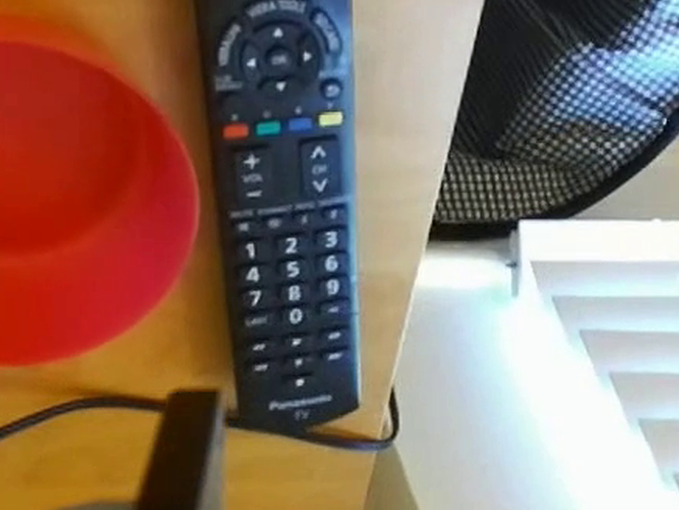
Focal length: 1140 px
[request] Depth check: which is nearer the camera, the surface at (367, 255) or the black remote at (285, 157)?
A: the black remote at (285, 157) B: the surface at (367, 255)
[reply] A: the black remote at (285, 157)
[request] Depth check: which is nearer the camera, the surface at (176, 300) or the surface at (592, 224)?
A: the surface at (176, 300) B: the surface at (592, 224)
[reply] A: the surface at (176, 300)
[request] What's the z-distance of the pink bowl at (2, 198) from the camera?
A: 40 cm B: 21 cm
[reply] A: 40 cm
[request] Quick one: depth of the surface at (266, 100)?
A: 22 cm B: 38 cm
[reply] B: 38 cm
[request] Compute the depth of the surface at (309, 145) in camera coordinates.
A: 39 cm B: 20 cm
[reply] A: 39 cm
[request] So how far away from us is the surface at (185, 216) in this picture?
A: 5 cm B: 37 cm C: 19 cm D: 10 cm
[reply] B: 37 cm
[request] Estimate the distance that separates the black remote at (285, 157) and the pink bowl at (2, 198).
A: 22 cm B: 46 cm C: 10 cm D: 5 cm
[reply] C: 10 cm
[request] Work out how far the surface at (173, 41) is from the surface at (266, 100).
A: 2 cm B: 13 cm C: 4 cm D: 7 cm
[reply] C: 4 cm
